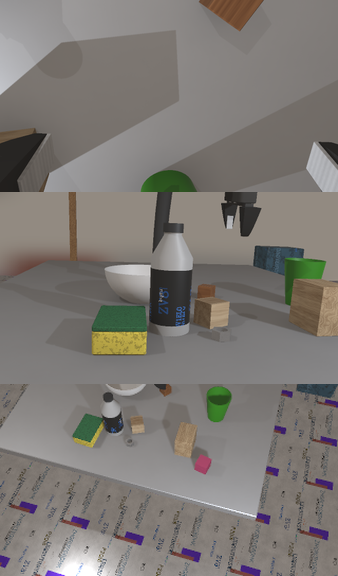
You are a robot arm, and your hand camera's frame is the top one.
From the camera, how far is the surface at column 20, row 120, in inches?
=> 10.4 inches
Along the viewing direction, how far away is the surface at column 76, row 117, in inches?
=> 10.6 inches
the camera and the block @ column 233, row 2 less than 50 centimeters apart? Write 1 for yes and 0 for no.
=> 1
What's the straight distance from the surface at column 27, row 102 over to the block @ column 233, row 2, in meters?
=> 0.187 meters
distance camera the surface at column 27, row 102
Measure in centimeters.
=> 25.7 centimeters
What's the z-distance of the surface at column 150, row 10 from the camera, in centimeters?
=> 24.0 centimeters
